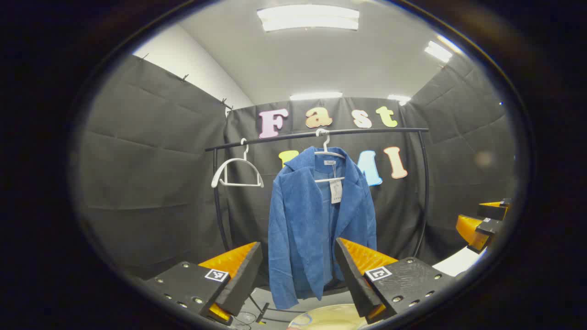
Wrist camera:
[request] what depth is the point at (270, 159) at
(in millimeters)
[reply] Close to 1176mm.
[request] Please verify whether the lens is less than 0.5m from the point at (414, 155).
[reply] No.
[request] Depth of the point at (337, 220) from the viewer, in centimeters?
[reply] I'd estimate 50.6cm.
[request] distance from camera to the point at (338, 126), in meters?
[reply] It's 1.106m away.
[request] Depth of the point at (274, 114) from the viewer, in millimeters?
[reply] Somewhere near 1267mm.
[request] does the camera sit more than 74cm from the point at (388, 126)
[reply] Yes.
